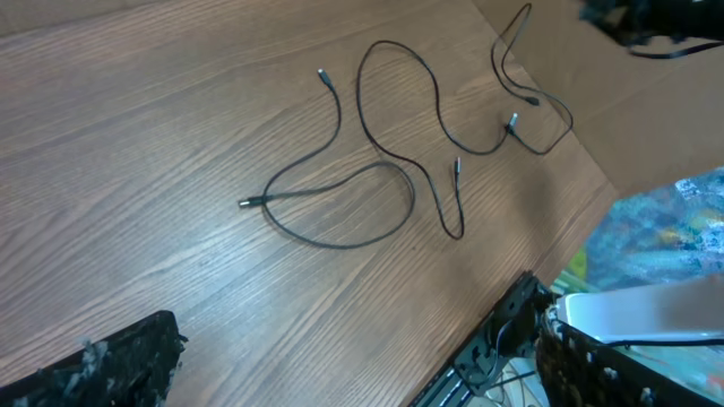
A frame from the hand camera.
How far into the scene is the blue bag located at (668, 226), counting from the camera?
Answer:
87.9 centimetres
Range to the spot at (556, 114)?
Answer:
90.3 centimetres
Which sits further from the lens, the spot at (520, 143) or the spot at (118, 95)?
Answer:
the spot at (520, 143)
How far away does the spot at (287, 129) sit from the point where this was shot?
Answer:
60.9 centimetres
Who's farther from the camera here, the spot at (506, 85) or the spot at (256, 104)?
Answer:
the spot at (506, 85)
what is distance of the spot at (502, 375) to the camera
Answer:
59.9 centimetres
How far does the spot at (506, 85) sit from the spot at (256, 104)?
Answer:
58.9 centimetres
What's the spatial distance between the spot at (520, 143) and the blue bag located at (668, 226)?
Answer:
43.3 centimetres
